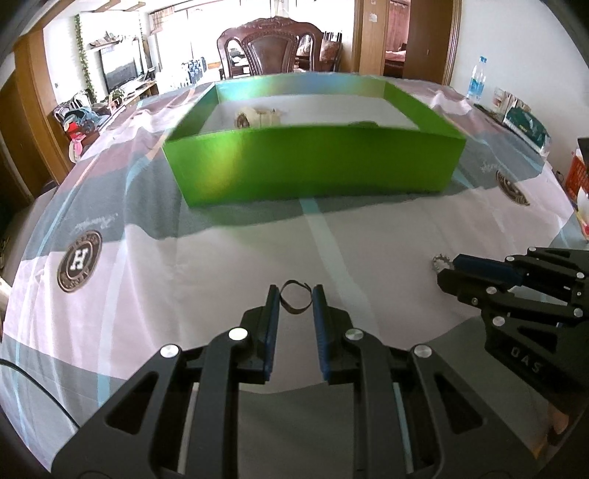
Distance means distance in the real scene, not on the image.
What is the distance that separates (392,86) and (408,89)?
39.2 centimetres

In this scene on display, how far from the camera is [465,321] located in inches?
4.92

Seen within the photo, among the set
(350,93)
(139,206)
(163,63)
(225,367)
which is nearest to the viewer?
(225,367)

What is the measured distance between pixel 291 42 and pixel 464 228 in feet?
3.228

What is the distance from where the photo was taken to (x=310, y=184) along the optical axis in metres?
0.195

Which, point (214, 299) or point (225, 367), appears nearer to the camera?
point (225, 367)

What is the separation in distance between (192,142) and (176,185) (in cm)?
9.7

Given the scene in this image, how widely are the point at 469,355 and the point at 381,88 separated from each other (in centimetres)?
37.4

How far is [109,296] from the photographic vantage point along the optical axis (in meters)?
0.140

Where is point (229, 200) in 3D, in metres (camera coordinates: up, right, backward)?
(0.030, -0.059, -0.200)

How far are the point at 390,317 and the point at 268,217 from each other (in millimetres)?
126

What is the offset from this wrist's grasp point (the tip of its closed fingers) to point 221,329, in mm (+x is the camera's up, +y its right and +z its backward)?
(-27, -47, -1)

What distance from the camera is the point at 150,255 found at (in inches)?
6.26

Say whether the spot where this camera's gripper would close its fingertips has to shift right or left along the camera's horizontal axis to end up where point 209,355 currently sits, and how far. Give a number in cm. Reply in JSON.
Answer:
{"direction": "left", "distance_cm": 2.8}

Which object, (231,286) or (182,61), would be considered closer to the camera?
(231,286)

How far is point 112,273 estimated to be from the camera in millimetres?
155

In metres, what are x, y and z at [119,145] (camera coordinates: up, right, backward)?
(0.178, -0.356, -0.331)

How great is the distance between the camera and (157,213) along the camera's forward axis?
0.641 ft

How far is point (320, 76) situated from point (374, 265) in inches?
11.31

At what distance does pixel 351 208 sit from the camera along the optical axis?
199 mm

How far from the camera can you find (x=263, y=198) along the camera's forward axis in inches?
7.94

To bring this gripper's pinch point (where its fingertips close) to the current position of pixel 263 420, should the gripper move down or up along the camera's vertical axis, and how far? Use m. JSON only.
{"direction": "down", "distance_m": 0.071}

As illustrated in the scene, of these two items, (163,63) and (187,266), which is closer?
(187,266)

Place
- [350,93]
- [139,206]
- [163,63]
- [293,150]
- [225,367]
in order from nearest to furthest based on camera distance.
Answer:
[225,367]
[293,150]
[139,206]
[350,93]
[163,63]

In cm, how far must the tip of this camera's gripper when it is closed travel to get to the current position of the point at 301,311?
1.9

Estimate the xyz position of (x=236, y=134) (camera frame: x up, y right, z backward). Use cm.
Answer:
(7.2, -4.3, -14.9)

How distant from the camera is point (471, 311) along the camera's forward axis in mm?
129
